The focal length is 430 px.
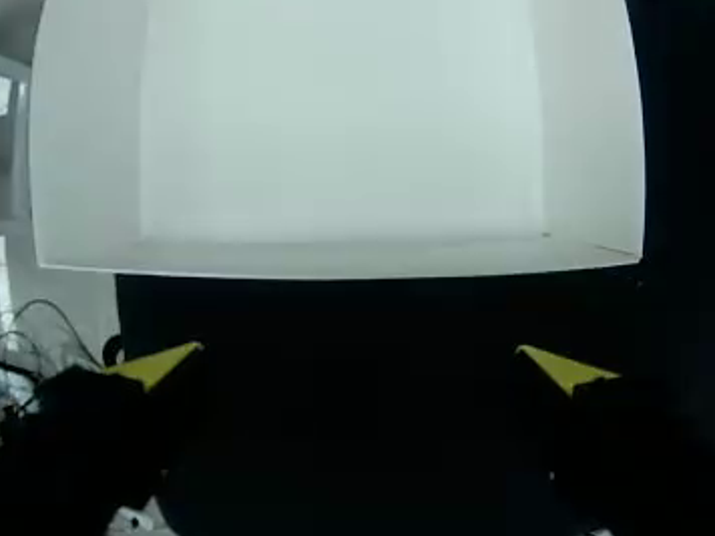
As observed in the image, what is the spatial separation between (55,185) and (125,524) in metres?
1.692

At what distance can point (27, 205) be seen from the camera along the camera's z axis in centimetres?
107.8

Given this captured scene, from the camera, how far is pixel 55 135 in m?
0.221

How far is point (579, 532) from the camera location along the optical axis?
1.375ft

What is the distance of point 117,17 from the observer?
26.7 cm

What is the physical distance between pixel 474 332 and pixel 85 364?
1379 millimetres

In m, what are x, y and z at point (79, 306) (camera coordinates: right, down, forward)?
(-0.918, 0.160, 1.186)

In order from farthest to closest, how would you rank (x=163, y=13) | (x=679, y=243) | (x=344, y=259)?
(x=679, y=243)
(x=163, y=13)
(x=344, y=259)

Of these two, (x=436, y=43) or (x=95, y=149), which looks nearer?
(x=95, y=149)

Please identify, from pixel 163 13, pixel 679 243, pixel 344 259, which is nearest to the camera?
pixel 344 259

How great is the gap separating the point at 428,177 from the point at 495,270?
5.76 inches

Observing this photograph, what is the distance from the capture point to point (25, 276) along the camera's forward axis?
1171mm

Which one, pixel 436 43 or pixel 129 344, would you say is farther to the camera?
pixel 129 344

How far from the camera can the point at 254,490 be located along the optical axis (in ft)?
1.317

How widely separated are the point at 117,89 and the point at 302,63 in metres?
0.162

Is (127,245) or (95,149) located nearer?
(95,149)

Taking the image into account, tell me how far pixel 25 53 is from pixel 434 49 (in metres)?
1.627

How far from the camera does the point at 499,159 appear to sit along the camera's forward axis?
33.9 cm

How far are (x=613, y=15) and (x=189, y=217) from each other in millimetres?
364

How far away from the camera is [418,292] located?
1.183 ft

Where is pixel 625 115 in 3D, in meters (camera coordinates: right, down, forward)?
(0.166, -0.087, 0.209)

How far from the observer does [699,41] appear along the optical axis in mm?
315

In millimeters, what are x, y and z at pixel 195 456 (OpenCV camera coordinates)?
(-168, 206, 396)
